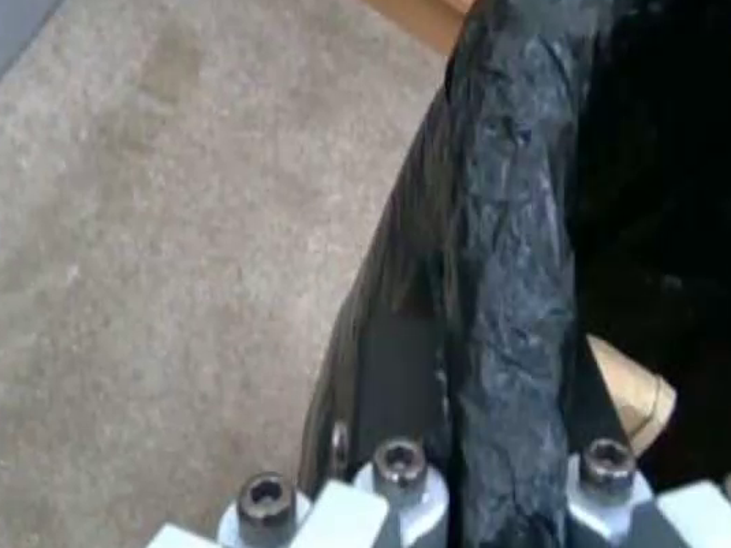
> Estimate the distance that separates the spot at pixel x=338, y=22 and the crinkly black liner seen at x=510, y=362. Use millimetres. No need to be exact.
Approx. 736 millimetres.
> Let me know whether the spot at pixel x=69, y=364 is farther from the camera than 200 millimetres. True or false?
True.
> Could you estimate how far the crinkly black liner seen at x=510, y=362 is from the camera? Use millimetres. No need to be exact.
Approx. 96 millimetres.
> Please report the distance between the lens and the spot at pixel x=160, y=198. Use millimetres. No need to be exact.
Approx. 563 millimetres.
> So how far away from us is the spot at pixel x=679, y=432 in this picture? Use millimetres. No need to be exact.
Approx. 256 millimetres.
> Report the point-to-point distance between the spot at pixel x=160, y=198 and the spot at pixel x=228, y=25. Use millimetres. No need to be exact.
Approx. 209 millimetres.
